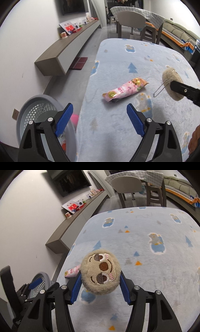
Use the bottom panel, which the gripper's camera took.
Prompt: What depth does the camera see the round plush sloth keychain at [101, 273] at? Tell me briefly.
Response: Estimated at 0.104 m.

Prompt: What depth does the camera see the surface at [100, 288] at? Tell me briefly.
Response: Estimated at 0.097 m.

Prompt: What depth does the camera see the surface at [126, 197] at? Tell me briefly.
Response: Estimated at 1.865 m.

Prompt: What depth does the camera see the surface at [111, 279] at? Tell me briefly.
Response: Estimated at 0.101 m.

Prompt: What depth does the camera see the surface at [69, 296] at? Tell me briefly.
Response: Estimated at 0.066 m.

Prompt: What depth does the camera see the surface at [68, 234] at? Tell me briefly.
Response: Estimated at 0.735 m.

